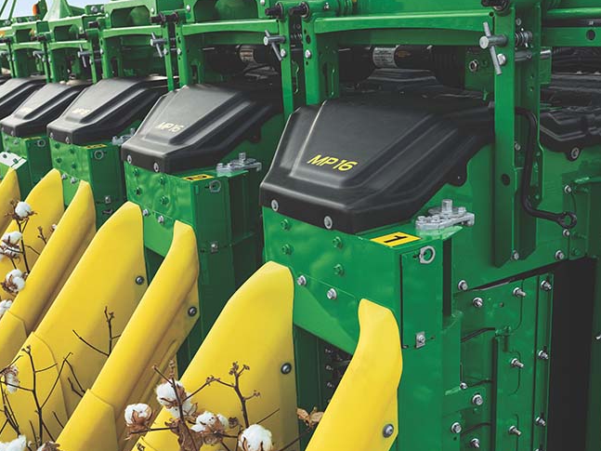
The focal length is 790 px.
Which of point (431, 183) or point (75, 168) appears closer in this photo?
point (431, 183)

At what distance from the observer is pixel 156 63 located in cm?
590

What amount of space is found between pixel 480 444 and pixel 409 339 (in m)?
0.83

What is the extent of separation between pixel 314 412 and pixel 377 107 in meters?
1.17

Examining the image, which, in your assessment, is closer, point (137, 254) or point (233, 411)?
point (233, 411)

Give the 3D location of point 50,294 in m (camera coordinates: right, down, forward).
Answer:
(-1.49, 0.41, 4.61)

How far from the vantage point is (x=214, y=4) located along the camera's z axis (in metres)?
4.10

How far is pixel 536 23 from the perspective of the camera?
101 inches

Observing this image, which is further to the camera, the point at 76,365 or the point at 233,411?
the point at 76,365

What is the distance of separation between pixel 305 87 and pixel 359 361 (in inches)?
55.9

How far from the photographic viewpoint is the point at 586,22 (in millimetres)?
2598

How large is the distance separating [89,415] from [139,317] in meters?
0.49

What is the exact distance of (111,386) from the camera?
3485mm

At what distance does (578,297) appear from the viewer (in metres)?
3.17

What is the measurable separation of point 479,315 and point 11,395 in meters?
2.43

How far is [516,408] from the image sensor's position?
3110mm

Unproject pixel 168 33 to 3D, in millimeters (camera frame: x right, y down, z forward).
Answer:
(-731, -1066, 4353)

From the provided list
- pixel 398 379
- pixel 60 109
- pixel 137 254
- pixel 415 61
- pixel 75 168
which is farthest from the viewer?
pixel 60 109

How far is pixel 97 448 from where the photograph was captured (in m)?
3.47

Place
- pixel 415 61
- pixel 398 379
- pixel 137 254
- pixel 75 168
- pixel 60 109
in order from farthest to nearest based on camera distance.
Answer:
pixel 60 109 > pixel 75 168 > pixel 137 254 > pixel 415 61 > pixel 398 379

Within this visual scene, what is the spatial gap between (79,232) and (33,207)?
2.41ft

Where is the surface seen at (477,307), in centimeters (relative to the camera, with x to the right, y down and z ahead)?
(63, 29, 286)

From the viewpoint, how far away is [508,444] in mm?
3122
